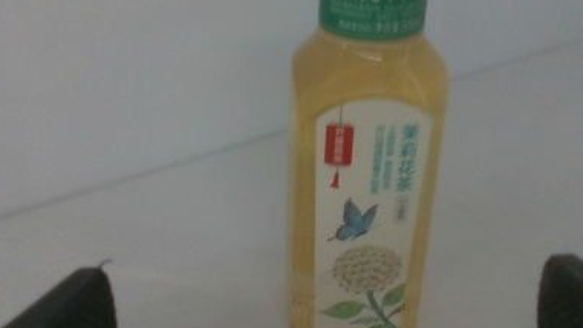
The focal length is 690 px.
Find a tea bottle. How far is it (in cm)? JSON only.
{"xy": [364, 127], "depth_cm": 25.6}
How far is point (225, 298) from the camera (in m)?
0.343
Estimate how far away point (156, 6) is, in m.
0.393
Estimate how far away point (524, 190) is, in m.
0.434
